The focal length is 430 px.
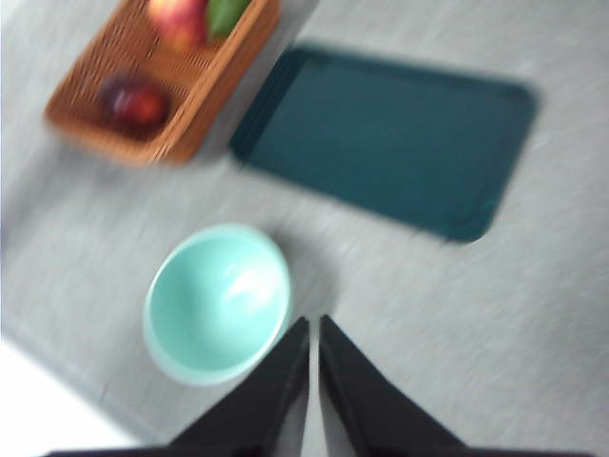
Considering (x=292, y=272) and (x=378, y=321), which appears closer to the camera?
(x=378, y=321)

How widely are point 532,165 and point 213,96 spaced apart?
12.24 inches

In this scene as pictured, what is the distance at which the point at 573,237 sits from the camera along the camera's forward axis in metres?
0.33

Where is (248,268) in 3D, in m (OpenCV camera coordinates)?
(-0.058, 0.038, 0.393)

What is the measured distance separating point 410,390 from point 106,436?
0.869ft

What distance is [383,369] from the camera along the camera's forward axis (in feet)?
1.08

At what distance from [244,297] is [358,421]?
323mm

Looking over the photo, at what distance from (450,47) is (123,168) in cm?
37.4

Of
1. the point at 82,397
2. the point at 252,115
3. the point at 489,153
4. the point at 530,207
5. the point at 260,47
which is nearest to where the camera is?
the point at 530,207

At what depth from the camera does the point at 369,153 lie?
1.314 ft

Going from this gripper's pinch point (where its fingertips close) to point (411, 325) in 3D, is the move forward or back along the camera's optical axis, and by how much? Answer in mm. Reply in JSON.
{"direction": "forward", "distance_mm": 211}

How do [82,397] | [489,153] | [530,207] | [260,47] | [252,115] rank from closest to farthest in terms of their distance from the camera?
[530,207] < [489,153] < [82,397] < [252,115] < [260,47]

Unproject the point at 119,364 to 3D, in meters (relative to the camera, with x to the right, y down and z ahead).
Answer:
(-0.177, 0.126, 0.395)

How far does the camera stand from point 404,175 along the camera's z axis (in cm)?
38.1

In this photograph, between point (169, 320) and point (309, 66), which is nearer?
point (169, 320)

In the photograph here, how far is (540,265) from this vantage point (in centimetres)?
32.4

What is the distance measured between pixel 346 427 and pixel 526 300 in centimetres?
28.6

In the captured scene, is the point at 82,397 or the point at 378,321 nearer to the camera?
the point at 378,321

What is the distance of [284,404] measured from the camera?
0.256 ft

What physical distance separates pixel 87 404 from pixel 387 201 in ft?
1.07

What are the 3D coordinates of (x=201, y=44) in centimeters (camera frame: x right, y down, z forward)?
(-12.9, -21.3, 50.1)

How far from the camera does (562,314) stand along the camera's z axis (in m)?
0.31

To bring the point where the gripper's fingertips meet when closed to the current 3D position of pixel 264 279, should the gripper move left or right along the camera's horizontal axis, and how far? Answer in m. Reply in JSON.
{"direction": "left", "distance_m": 0.044}

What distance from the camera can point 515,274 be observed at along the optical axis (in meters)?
0.33

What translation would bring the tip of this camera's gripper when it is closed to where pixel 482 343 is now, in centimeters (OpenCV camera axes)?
(12.4, 5.5, 19.2)

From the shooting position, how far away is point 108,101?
1.462ft

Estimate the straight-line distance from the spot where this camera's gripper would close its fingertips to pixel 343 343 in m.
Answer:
0.02
